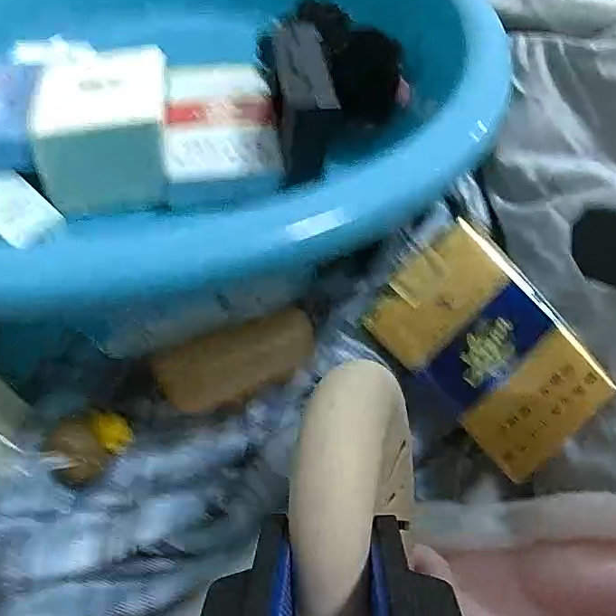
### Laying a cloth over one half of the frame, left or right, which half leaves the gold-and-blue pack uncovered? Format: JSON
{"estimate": "left"}

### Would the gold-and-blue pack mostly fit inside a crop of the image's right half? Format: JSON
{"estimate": "yes"}

